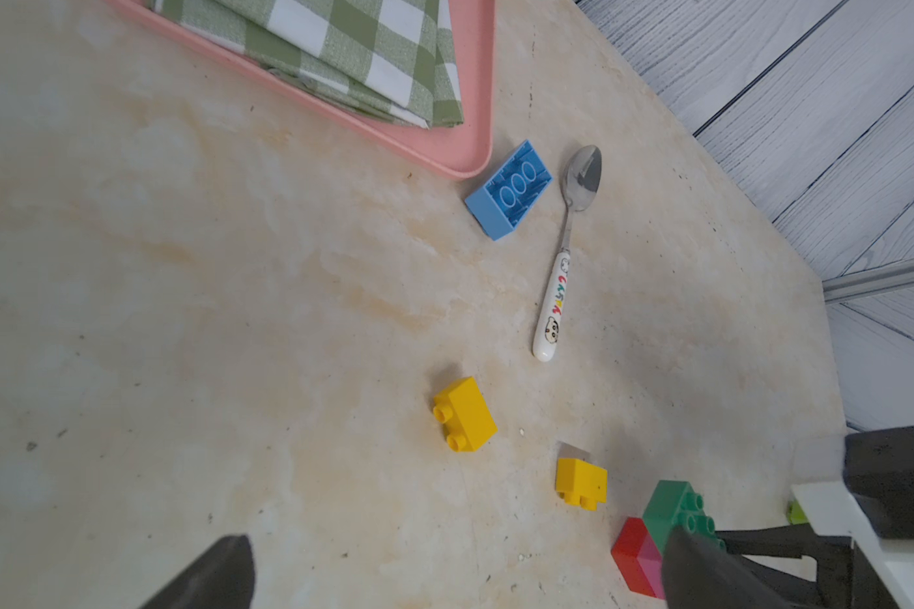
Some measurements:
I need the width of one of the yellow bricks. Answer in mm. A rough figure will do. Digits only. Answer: 26
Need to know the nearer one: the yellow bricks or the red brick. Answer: yellow bricks
